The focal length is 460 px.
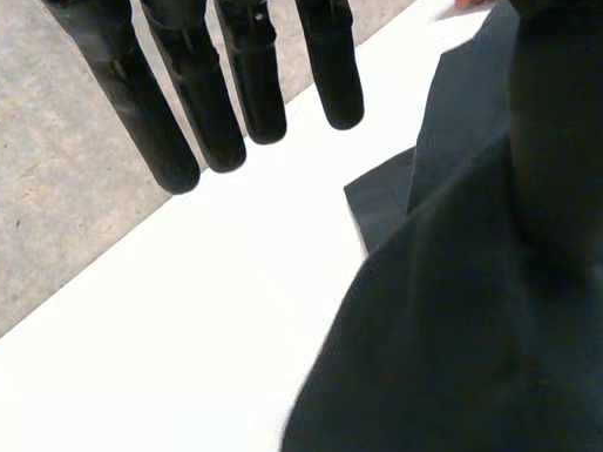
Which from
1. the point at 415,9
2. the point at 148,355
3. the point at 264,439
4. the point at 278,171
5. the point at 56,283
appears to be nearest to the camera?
the point at 264,439

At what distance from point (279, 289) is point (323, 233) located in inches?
2.39

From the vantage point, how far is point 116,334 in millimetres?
430

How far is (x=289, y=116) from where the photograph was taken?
0.713 m

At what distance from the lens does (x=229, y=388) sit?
0.289m

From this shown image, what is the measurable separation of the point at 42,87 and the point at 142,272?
284mm

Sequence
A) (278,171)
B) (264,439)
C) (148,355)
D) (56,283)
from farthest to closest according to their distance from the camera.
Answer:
(56,283) > (278,171) > (148,355) > (264,439)

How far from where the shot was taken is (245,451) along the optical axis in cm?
24.6

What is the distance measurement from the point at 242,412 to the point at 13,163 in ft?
1.625

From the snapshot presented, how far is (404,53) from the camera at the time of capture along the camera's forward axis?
25.74 inches

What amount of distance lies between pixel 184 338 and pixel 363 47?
0.651 meters

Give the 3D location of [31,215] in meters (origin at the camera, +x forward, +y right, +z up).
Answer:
(0.609, -0.349, 0.014)

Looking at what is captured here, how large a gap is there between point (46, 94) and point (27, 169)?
0.324 ft

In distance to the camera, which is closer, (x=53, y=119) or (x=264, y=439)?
(x=264, y=439)

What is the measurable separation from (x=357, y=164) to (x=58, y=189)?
1.368 ft

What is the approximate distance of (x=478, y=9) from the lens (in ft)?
2.062

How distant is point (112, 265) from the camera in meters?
0.598

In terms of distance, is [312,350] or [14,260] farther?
[14,260]

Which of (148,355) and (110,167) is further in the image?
(110,167)

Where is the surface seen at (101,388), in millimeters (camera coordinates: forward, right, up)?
(377, -161, -131)

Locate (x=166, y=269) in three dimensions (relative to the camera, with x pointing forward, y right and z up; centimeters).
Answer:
(48.7, -14.1, -4.5)

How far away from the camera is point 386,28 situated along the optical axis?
33.40 inches

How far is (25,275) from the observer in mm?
614
